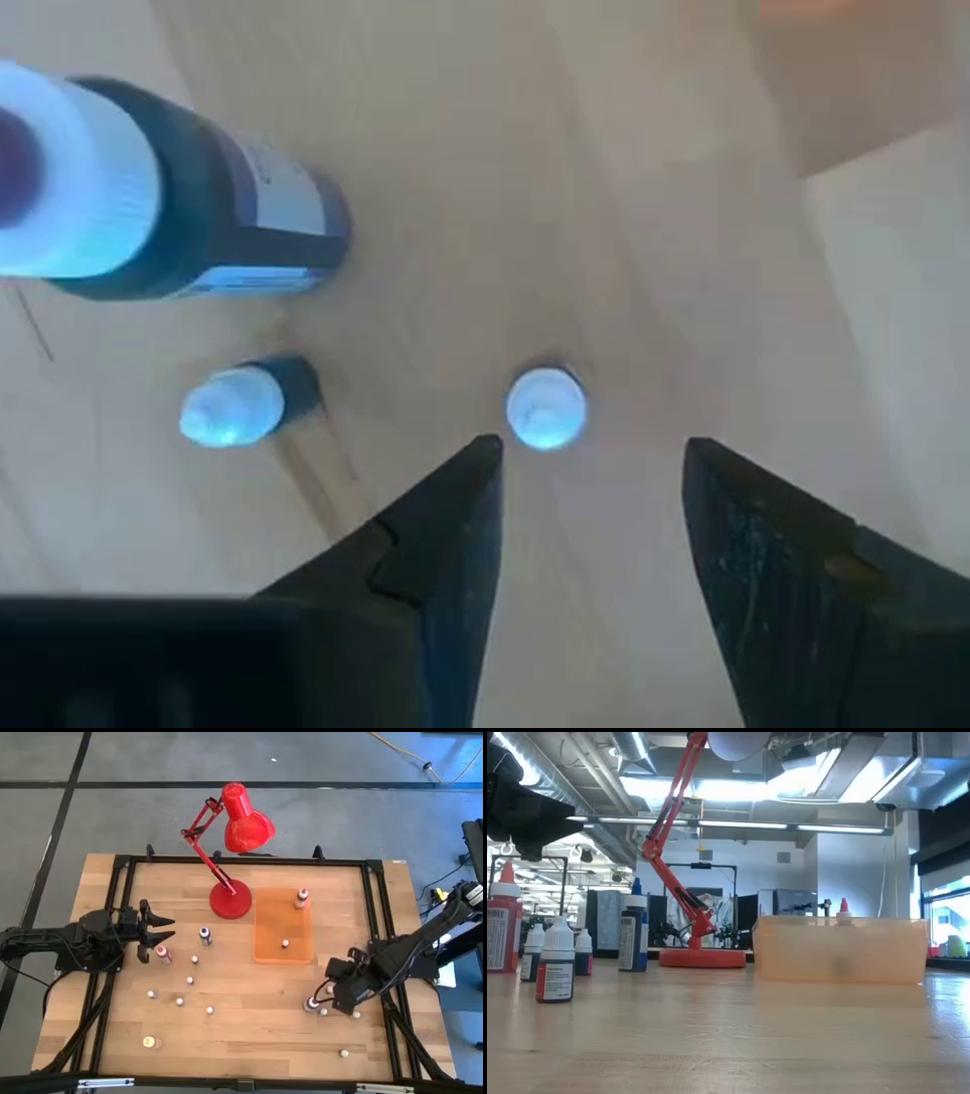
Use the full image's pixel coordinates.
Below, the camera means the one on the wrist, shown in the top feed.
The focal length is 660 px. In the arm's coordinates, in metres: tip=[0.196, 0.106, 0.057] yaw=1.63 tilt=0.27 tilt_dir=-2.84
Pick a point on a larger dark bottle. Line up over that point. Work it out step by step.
Larger dark bottle: pixel (128, 193)
Going straight down, the gripper lands at: (590, 408)
Error right in the image ≈ -0.063 m
Error up in the image ≈ 0.043 m
Image right, in the arm's axes = (cos(yaw), sin(yaw)) = (cos(1.63), sin(1.63)) = (-0.059, 0.998)
Image up, in the arm's axes = (-sin(yaw), cos(yaw)) = (-0.998, -0.059)
Move = error right × image right + error up × image up = -0.063 × (-0.059, 0.998) + 0.043 × (-0.998, -0.059) = (-0.039, -0.065) m
Target = tip + move = (0.196, 0.106) + (-0.039, -0.065) = (0.157, 0.041) m
Length of the move = √((-0.039)² + (-0.065)²) = 0.076 m
Lined up already (within 0.02 m)? 0.076 ≥ 0.02, so no
